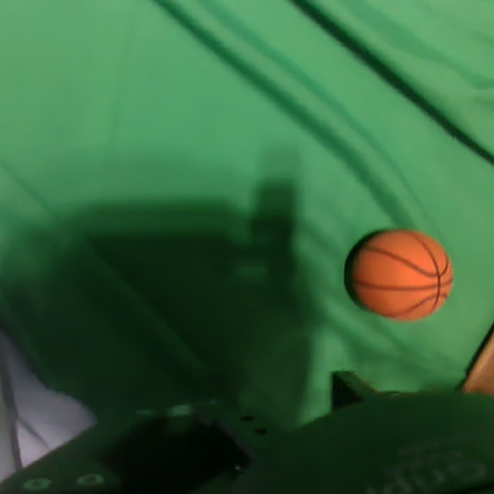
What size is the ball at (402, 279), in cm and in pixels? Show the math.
Actual span ≈ 5.7 cm
Endpoints: (402, 229), (402, 320)
Apparent span = 320 − 229 = 91 px
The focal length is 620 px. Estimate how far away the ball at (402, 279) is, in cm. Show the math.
Depth = focal length × actual span / apparent span = 620 × 5.7 / 91 = 38.8 cm
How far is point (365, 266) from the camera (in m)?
0.398
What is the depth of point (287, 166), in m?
0.408
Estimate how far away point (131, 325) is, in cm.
42.2
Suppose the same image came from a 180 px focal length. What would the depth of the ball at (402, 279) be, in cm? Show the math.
Depth = focal length × actual span / apparent span = 180 × 5.7 / 91 = 11.3 cm
